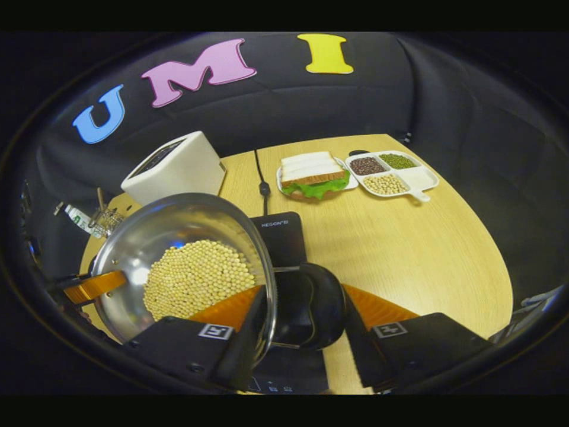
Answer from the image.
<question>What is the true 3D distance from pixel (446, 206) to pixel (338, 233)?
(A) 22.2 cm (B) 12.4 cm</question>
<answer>A</answer>
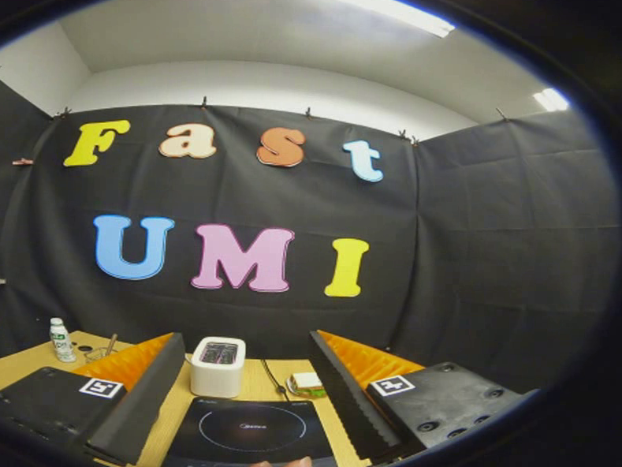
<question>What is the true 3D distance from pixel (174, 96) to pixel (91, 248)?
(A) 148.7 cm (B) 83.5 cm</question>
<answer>B</answer>
